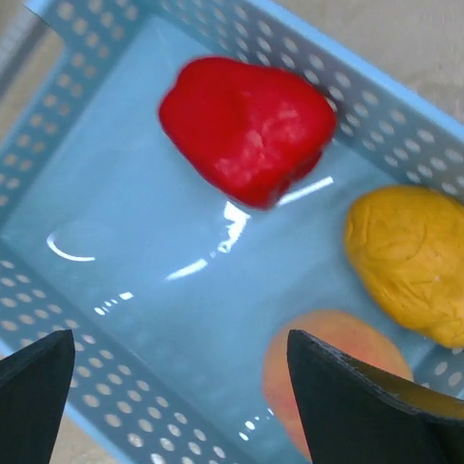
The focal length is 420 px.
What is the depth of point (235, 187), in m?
0.21
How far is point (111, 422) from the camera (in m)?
0.21
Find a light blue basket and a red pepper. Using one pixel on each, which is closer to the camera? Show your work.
Light blue basket: pixel (67, 231), depth ≈ 29.0 cm
Red pepper: pixel (246, 116), depth ≈ 20.2 cm
Compare the depths: 20.2 < 29.0
Closer to the camera: red pepper
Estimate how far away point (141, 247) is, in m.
0.28
